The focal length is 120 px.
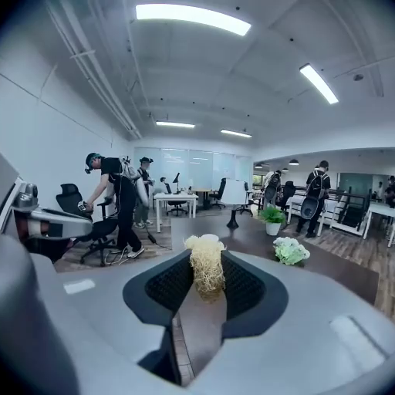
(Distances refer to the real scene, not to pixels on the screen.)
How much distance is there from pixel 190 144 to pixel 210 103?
5.842 feet

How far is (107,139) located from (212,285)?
4.07 m

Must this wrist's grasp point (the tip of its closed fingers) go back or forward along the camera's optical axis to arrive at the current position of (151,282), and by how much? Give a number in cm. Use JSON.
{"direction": "back", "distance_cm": 5.4}

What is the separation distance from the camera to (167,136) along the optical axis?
14.483 feet

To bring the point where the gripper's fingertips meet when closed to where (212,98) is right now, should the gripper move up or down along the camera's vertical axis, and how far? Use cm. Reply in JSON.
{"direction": "up", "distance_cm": 307.0}

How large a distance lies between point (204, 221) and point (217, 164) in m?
4.23

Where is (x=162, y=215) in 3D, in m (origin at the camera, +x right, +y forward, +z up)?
(-1.099, 3.594, -0.565)

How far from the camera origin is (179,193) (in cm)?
279.6

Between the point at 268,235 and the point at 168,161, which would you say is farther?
the point at 168,161

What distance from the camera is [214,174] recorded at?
4832 mm

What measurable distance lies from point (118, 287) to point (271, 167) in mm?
6021

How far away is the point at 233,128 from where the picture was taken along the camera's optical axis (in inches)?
174.11

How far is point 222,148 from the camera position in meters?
4.78

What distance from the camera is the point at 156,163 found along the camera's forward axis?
445.2 centimetres

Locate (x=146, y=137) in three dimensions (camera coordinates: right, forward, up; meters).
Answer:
(-2.085, 4.282, 2.395)

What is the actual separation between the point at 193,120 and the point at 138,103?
6.883ft

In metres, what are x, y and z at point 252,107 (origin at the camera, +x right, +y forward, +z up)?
(1.763, 3.007, 2.992)

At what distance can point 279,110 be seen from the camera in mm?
2767

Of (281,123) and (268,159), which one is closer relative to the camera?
(281,123)

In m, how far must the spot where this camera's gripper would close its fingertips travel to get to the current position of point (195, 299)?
0.32

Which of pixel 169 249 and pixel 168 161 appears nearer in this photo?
pixel 169 249

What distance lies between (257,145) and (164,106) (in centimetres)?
413.7

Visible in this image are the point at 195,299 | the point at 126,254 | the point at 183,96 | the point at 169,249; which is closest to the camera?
the point at 195,299

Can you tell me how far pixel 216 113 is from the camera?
3635 mm

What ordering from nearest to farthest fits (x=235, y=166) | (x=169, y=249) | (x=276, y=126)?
(x=169, y=249) < (x=276, y=126) < (x=235, y=166)

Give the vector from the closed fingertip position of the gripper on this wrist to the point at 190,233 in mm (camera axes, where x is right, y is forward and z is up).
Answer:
(-50, 656, -189)

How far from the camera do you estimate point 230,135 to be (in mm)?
4766
